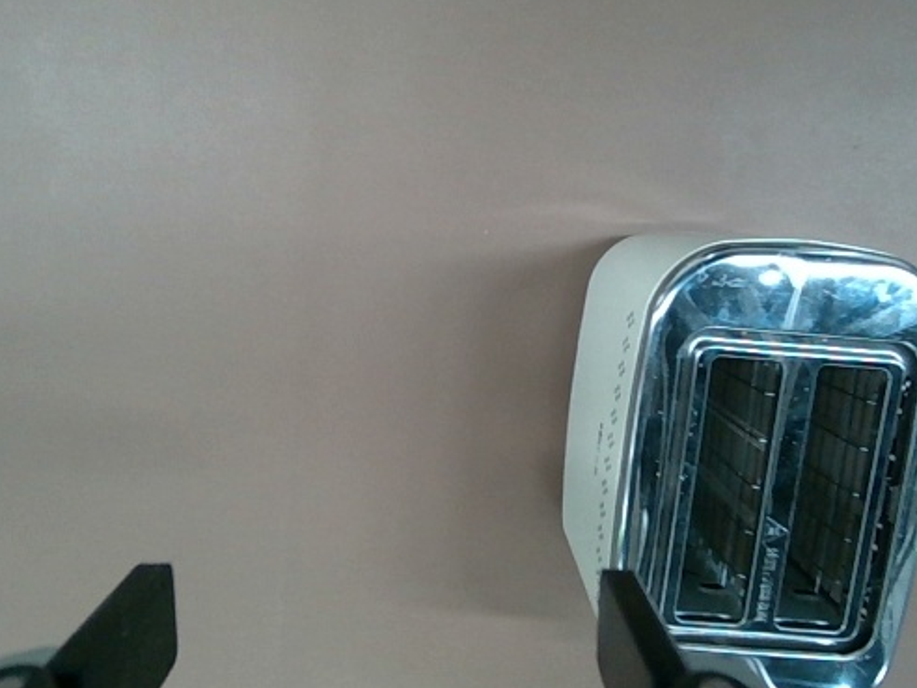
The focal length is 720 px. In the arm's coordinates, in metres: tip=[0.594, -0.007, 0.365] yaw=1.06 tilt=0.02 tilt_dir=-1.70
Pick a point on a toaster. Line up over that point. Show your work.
Toaster: pixel (757, 398)
Spot straight below the gripper: (430, 342)
Gap right in the image ≈ 0.168 m
Gap up in the image ≈ -0.005 m
Image right, in the arm's axes = (cos(yaw), sin(yaw)) = (cos(1.06), sin(1.06)) = (0.489, 0.872)
Image up, in the arm's axes = (-sin(yaw), cos(yaw)) = (-0.872, 0.489)
Move = gap right × image right + gap up × image up = 0.168 × (0.489, 0.872) + (-0.005) × (-0.872, 0.489) = (0.087, 0.144) m
New position = tip + move = (0.594, -0.007) + (0.087, 0.144) = (0.681, 0.137) m
Distance to move = √(0.087² + 0.144²) = 0.168 m
Lined up before the move (within 0.02 m)? 0.168 ≥ 0.02, so no
